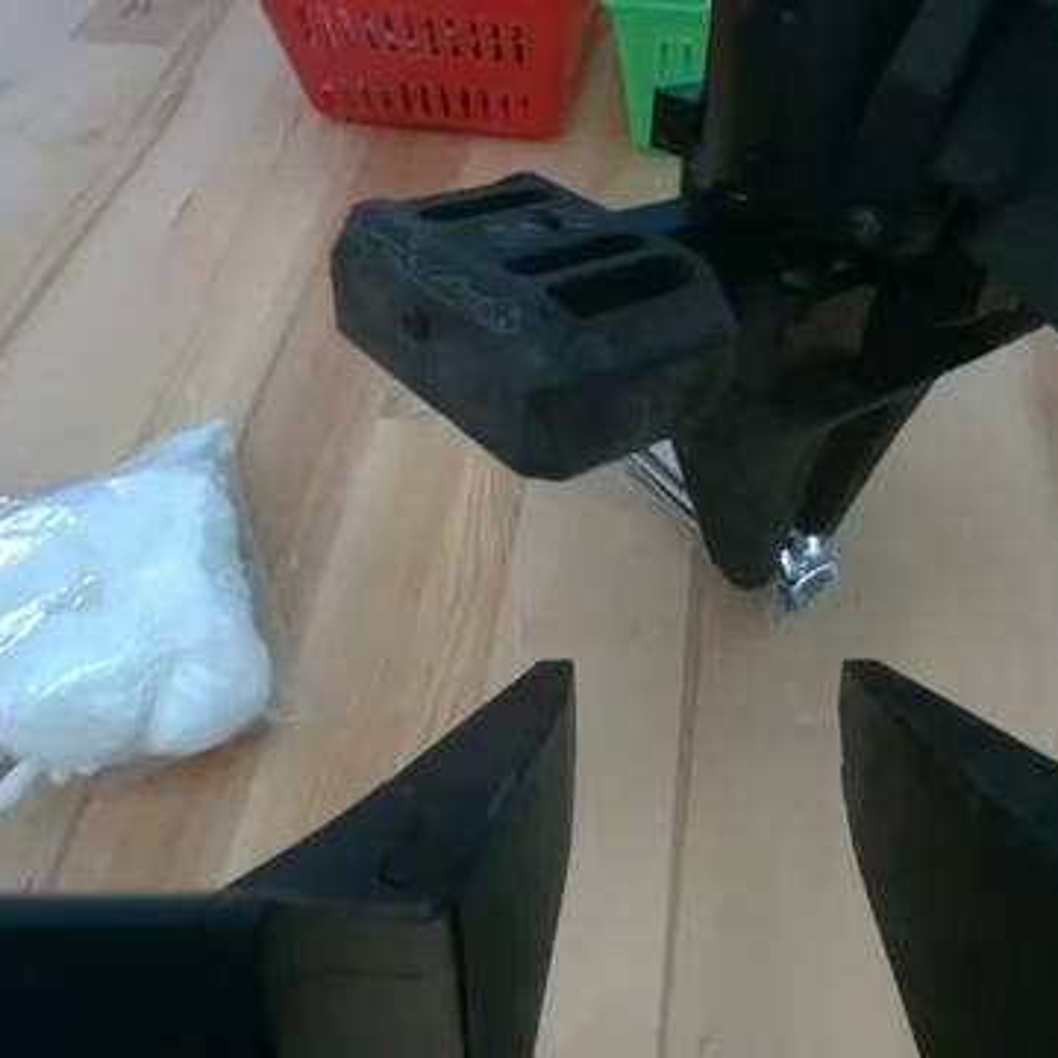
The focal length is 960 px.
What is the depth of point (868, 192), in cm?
15.0
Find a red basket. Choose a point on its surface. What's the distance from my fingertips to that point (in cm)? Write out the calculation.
Where the fingertips would meet: pixel (723, 704), depth ≈ 11.0 cm
Red basket: pixel (424, 63), depth ≈ 31.6 cm
Forward = object depth - fingertip depth = 31.6 - 11.0 = 20.6 cm
Right of the fingertips ≈ -8.0 cm
Down from the fingertips ≈ -17.8 cm
Total distance = sqrt(forward^2 + right^2 + down^2) = sqrt(20.6^2 + (-8.0)^2 + (-17.8)^2) = 28.4 cm
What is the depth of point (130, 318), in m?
0.281
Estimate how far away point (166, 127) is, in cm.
34.2
